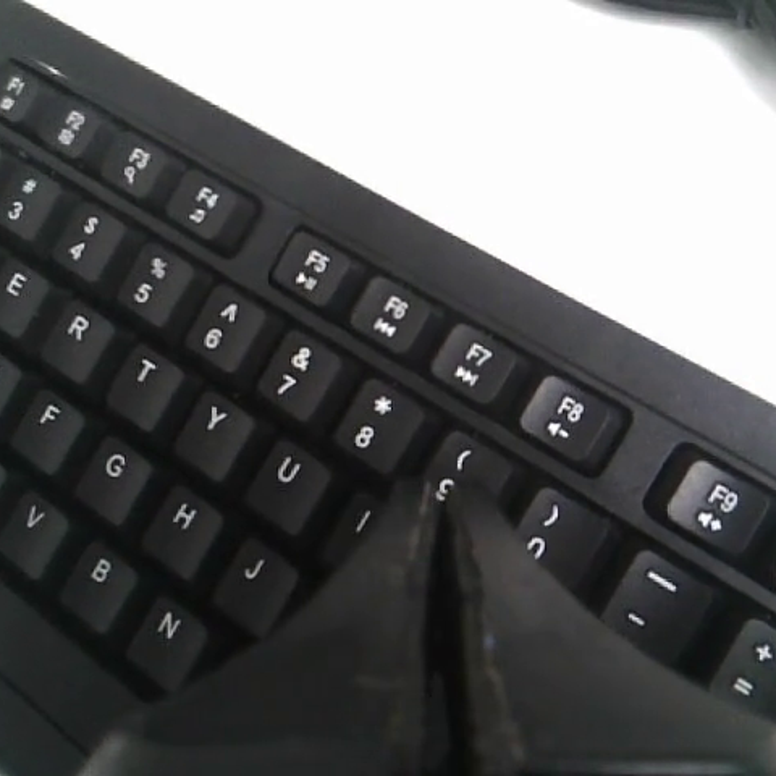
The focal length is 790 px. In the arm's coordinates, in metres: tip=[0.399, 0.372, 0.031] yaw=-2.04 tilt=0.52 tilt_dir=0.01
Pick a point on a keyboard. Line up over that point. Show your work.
Keyboard: at (193, 346)
Where the gripper would land: (470, 557)
Offset right in the image ≈ -0.058 m
Offset up in the image ≈ 0.039 m
Image right, in the arm's axes = (cos(yaw), sin(yaw)) = (cos(-2.04), sin(-2.04)) = (-0.452, -0.892)
Image up, in the arm's axes = (-sin(yaw), cos(yaw)) = (0.892, -0.452)
Move = offset right * image right + offset up * image up = -0.058 * (-0.452, -0.892) + 0.039 * (0.892, -0.452) = (0.061, 0.034) m
Goal = tip + move = (0.399, 0.372) + (0.061, 0.034) = (0.460, 0.406) m
Length of the move = sqrt(0.061^2 + 0.034^2) = 0.070 m
Lined up to begin with (within 0.02 m)? 0.070 >= 0.02, so no
